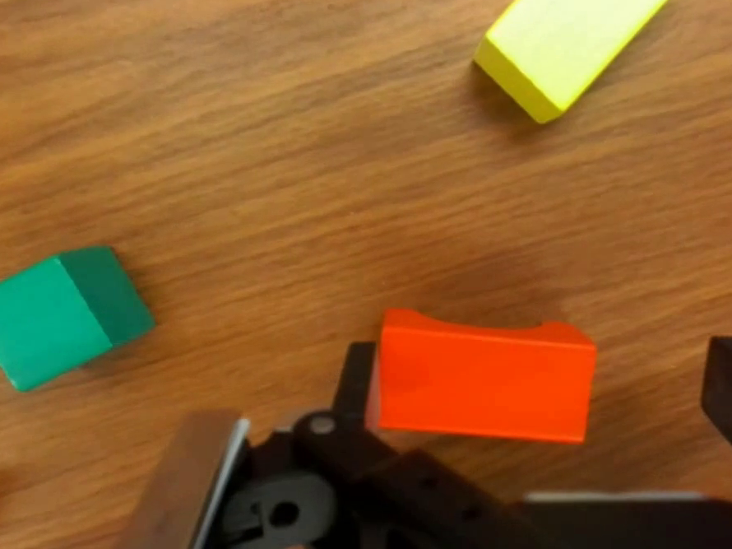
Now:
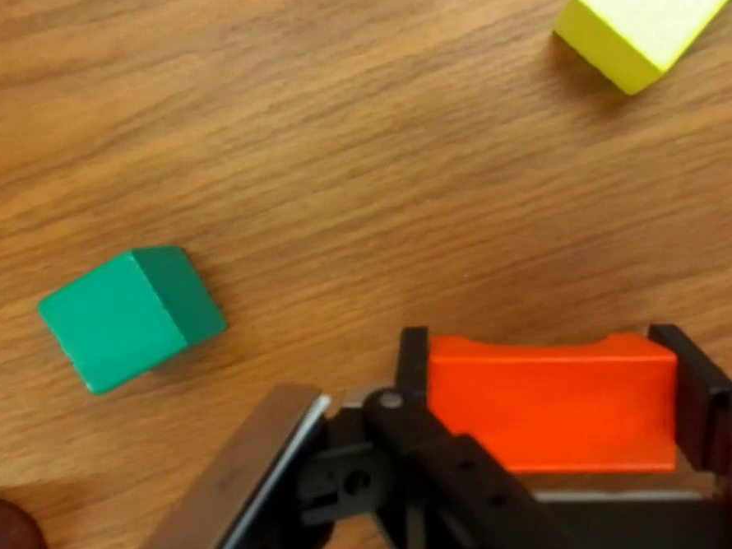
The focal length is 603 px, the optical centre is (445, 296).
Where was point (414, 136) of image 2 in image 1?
[340, 151]
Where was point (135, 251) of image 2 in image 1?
[62, 254]
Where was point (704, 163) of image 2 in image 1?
[604, 189]
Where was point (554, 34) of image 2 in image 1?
[474, 63]
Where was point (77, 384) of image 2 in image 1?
[3, 378]
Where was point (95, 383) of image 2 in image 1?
[20, 380]
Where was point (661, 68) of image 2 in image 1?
[560, 106]
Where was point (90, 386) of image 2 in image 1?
[15, 383]
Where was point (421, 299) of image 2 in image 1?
[343, 303]
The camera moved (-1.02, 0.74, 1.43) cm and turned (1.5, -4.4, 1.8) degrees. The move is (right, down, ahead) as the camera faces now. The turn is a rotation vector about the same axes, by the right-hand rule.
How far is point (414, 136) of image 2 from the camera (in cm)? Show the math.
Same point in image 1: (340, 151)
Lens distortion: small
Corrected for the turn = (340, 151) rotated by (-1.5, 4.4, -1.8) degrees = (383, 172)
Parallax in y = 172 - 136 = 36 px
Pixels from centre = 172 - 296 = -124 px
Depth = (focal length · move down - pixels from centre · move ahead) / parallax = (603 · 0.74 - (-124) · 1.43) / 36 = (446.22 - (-177.32)) / 36 = 623.54 / 36 = 17.3 cm
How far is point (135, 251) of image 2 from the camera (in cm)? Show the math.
Same point in image 1: (62, 254)
Lens distortion: small
Corrected for the turn = (62, 254) rotated by (-1.5, 4.4, -1.8) degrees = (124, 282)
Parallax in y = 282 - 251 = 31 px
Pixels from centre = 282 - 296 = -14 px
Depth = (focal length · move down - pixels from centre · move ahead) / parallax = (603 · 0.74 - (-14) · 1.43) / 31 = (446.22 - (-20.02)) / 31 = 466.24 / 31 = 15.0 cm
